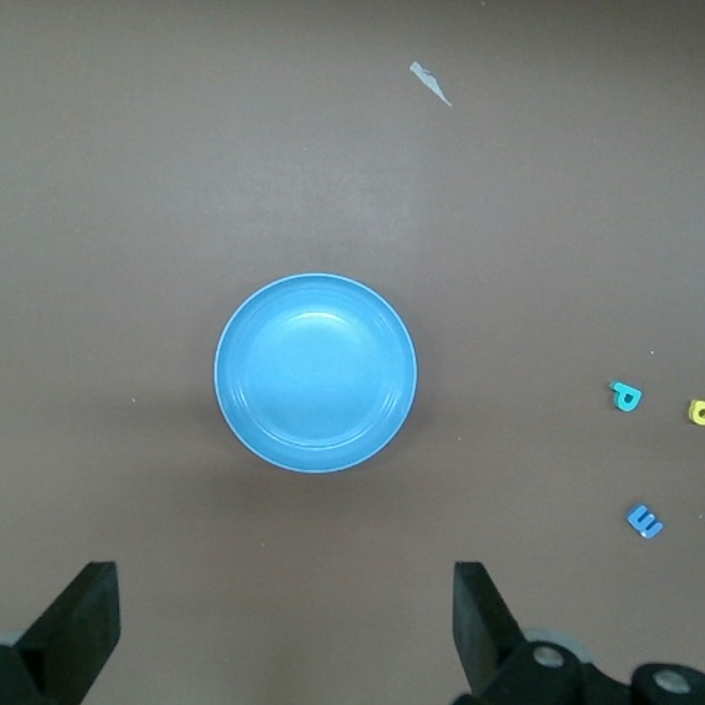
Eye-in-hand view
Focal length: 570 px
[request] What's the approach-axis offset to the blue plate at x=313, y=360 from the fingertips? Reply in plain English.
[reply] The axial distance from the jaws to the blue plate at x=313, y=360 is 415 millimetres.
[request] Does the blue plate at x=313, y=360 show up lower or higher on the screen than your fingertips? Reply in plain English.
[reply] In the picture, the blue plate at x=313, y=360 appears higher than the fingertips.
